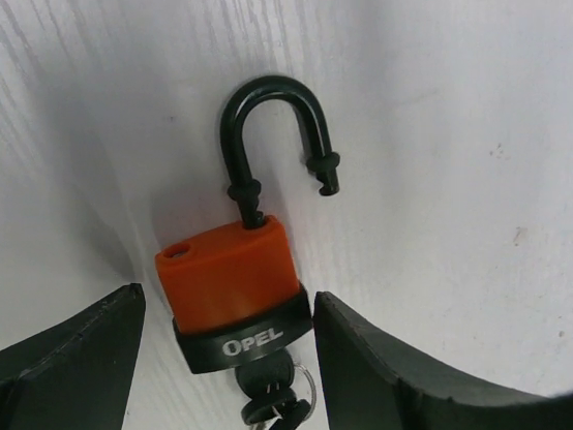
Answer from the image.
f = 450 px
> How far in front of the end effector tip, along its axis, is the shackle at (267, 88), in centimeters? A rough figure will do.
3 cm
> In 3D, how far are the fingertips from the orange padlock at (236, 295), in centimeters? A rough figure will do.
1 cm
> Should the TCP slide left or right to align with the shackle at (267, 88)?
right
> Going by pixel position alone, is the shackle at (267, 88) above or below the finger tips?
above
